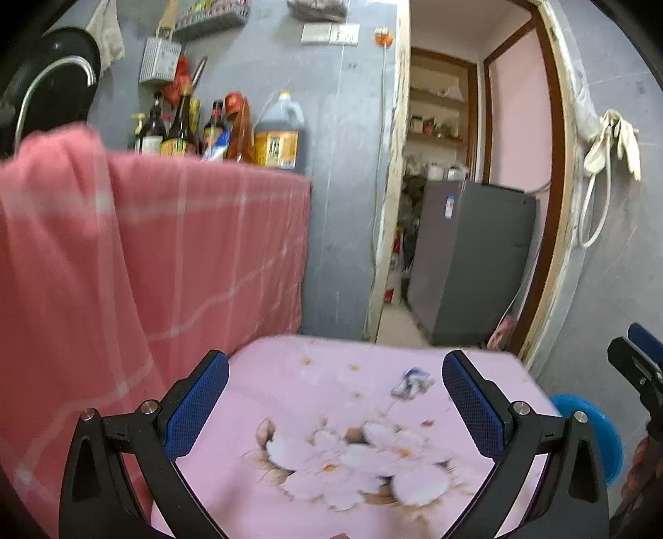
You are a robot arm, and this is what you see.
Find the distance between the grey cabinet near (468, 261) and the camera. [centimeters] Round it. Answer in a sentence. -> The range from the camera to the grey cabinet near (468, 261) is 107 centimeters.
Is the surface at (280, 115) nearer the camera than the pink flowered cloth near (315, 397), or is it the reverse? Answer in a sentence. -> In the comparison between the surface at (280, 115) and the pink flowered cloth near (315, 397), the closer to the camera is the pink flowered cloth near (315, 397).
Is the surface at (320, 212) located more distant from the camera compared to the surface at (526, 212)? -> Nope.
